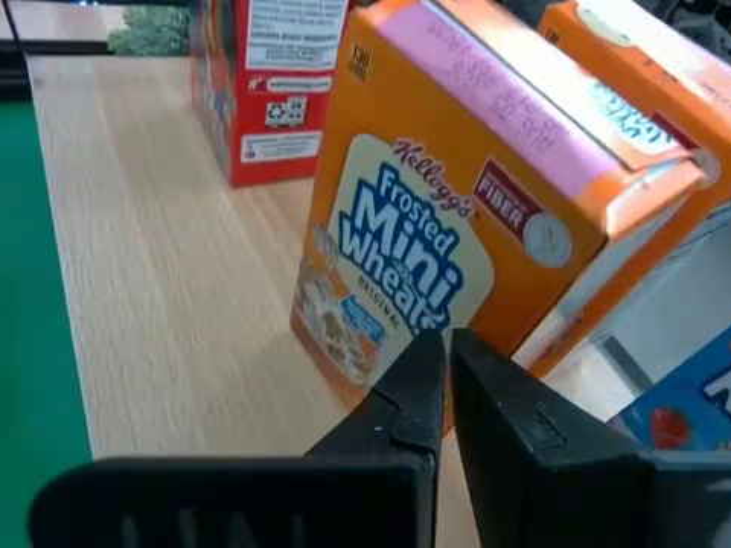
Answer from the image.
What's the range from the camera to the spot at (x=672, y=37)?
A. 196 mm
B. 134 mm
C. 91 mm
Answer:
B
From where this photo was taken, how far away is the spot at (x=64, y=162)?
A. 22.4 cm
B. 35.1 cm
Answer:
A
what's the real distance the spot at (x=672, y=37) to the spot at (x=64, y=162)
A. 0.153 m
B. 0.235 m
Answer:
B
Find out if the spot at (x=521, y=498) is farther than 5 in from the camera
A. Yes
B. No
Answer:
B
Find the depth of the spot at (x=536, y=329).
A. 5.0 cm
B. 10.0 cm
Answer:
B
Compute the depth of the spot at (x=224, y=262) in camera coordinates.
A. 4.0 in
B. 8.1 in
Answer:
B
